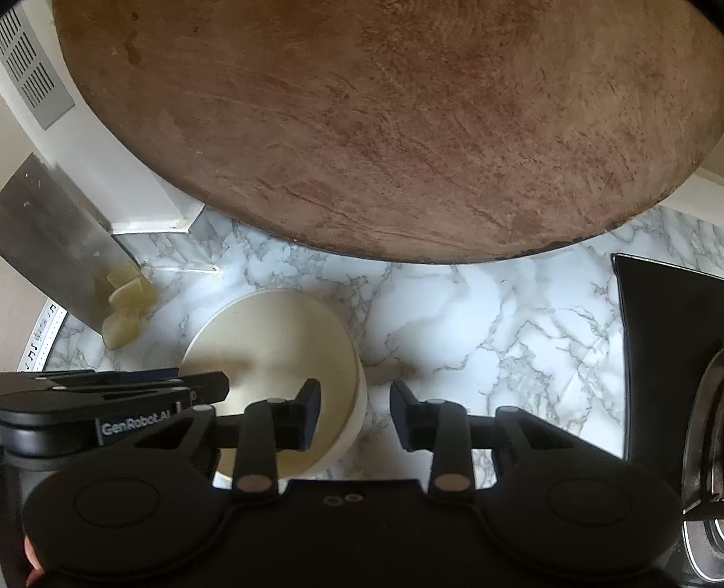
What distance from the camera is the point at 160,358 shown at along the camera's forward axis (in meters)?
0.269

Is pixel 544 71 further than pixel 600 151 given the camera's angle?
No

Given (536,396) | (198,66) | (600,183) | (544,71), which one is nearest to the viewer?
(544,71)

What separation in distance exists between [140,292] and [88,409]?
0.814 ft

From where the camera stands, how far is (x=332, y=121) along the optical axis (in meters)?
0.156

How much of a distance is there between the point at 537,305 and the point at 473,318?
52 mm

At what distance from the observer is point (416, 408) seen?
103 mm

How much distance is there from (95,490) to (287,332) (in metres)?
0.149

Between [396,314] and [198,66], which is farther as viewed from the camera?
[396,314]

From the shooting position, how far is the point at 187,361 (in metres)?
0.191

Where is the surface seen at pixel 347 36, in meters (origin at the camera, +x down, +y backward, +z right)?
(-0.117, -0.110, -0.003)

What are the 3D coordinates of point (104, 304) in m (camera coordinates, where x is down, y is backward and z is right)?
(-0.005, -0.298, -0.278)

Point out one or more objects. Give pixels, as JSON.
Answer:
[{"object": "black stove", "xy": [670, 362]}]

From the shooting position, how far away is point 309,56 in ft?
0.399

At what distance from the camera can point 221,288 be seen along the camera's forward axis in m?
0.292

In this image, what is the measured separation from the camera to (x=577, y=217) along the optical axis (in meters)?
0.176

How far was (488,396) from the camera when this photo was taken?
20.1 centimetres

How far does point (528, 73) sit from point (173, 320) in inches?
12.92
